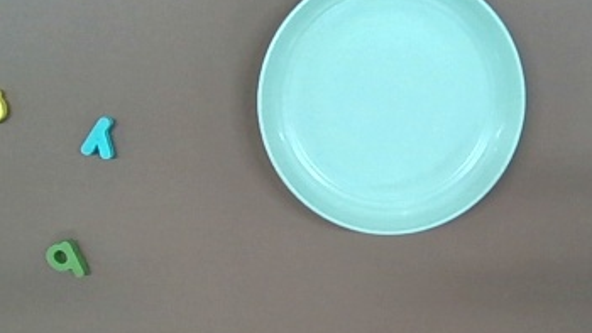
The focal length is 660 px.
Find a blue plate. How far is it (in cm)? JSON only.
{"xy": [393, 93], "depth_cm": 50.3}
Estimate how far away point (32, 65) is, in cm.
49.6
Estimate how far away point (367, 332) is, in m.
0.569
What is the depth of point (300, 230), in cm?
54.0
